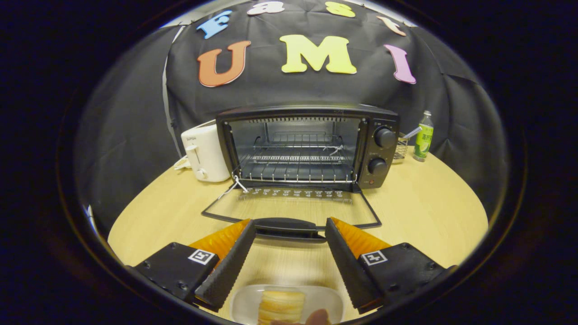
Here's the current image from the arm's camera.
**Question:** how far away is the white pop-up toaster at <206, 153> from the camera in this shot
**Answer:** 292 mm.

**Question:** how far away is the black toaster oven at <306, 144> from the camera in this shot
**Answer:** 443 mm.

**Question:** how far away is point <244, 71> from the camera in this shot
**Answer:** 507 mm.

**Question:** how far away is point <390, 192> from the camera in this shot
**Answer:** 269 mm.

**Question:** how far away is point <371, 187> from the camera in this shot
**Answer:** 278 mm.

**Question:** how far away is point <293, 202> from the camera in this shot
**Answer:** 277 mm.

